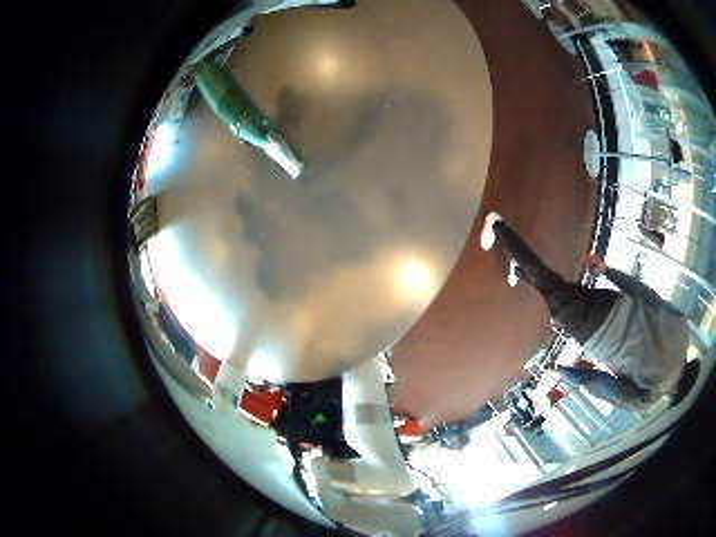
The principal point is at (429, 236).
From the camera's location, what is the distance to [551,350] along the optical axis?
2498mm

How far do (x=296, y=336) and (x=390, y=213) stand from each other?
0.237 meters

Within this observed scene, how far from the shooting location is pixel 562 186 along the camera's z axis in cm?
134.4

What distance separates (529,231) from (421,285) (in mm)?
1433

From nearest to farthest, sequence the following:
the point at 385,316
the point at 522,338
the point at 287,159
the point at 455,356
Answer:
the point at 287,159 < the point at 385,316 < the point at 455,356 < the point at 522,338

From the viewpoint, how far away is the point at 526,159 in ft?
3.654

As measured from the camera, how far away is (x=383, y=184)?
0.168 metres

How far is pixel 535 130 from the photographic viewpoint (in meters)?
1.056

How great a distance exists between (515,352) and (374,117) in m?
3.001

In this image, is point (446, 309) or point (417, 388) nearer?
point (446, 309)

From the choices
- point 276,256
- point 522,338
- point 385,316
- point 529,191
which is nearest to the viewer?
point 276,256

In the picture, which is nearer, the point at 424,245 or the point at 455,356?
the point at 424,245

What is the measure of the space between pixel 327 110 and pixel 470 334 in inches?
72.54

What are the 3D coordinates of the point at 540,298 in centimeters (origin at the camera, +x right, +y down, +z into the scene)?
(138.3, 77.8, 178.4)

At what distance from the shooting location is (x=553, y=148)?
117.3 centimetres

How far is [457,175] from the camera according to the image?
18.8cm

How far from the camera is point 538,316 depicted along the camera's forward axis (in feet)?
6.264

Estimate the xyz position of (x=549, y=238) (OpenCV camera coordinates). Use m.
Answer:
(1.209, 0.019, 1.473)

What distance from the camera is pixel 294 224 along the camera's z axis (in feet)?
0.491

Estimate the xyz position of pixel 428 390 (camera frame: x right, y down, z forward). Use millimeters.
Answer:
(-13, 1987, 1676)

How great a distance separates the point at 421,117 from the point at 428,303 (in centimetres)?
23.6

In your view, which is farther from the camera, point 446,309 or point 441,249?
point 446,309

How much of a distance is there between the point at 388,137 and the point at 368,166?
1.44 inches
